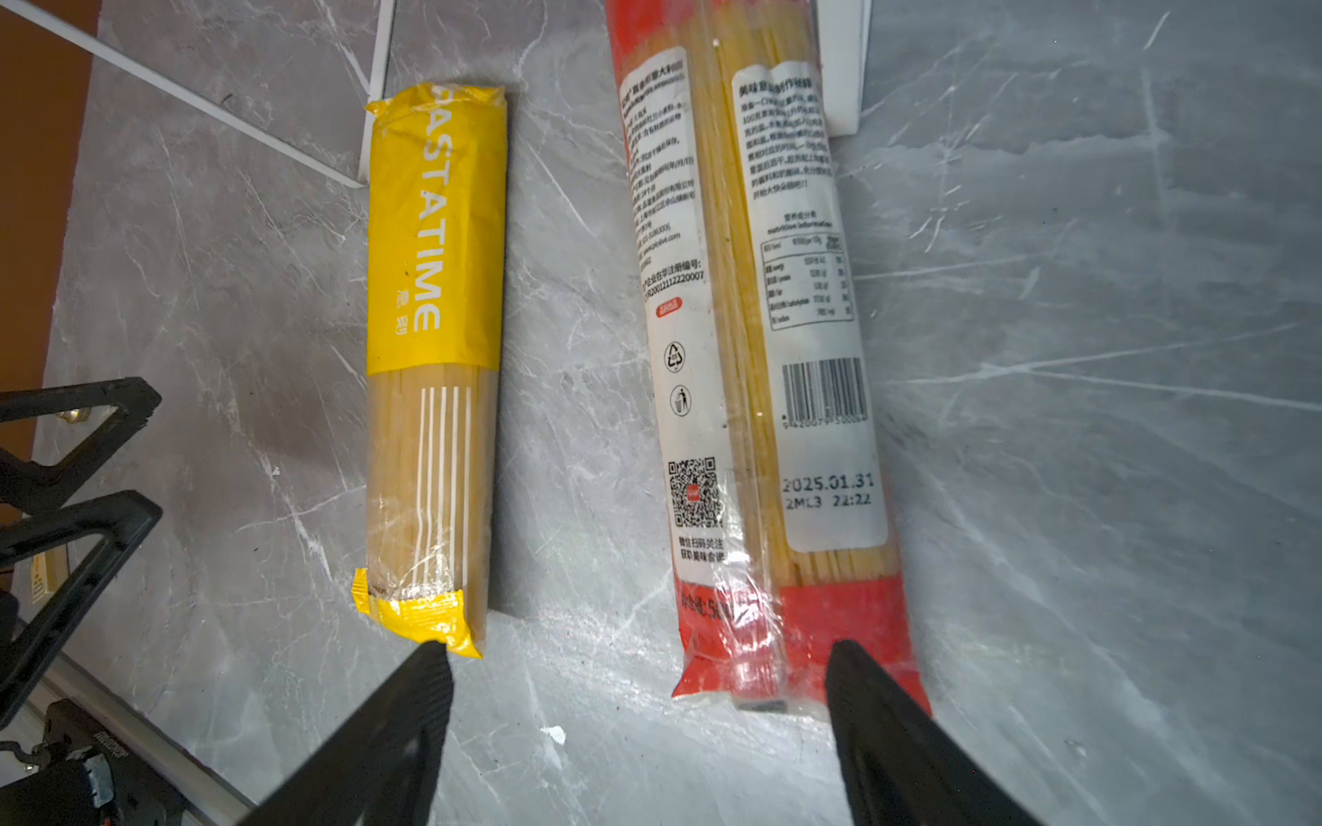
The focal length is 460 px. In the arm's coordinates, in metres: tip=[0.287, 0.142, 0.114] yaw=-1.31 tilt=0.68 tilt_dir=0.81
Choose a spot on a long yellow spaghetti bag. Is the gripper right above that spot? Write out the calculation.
Long yellow spaghetti bag: at (782, 531)
Where the gripper would land: (727, 584)
Offset right in the picture ≈ 0.018 m
Offset up in the picture ≈ 0.018 m
Picture right, in the arm's axes = (cos(yaw), sin(yaw)) = (cos(-1.31), sin(-1.31)) = (0.258, -0.966)
Picture up, in the arm's axes = (-sin(yaw), cos(yaw)) = (0.966, 0.258)
Move = offset right × picture right + offset up × picture up = 0.018 × (0.258, -0.966) + 0.018 × (0.966, 0.258) = (0.022, -0.013) m
Target = tip + move = (0.287, 0.142) + (0.022, -0.013) = (0.309, 0.129) m
Distance to move = √(0.022² + (-0.013)²) = 0.026 m
Lined up (within 0.02 m)? 0.026 ≥ 0.02, so no
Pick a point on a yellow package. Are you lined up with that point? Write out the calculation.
Yellow package: at (438, 133)
Where the gripper would land: (727, 584)
Offset right in the picture ≈ -0.151 m
Offset up in the picture ≈ 0.195 m
Picture right, in the arm's axes = (cos(yaw), sin(yaw)) = (cos(-1.31), sin(-1.31)) = (0.258, -0.966)
Picture up, in the arm's axes = (-sin(yaw), cos(yaw)) = (0.966, 0.258)
Move = offset right × picture right + offset up × picture up = -0.151 × (0.258, -0.966) + 0.195 × (0.966, 0.258) = (0.149, 0.196) m
Target = tip + move = (0.287, 0.142) + (0.149, 0.196) = (0.436, 0.338) m
Distance to move = √(0.149² + 0.196²) = 0.246 m
Lined up (within 0.02 m)? 0.246 ≥ 0.02, so no
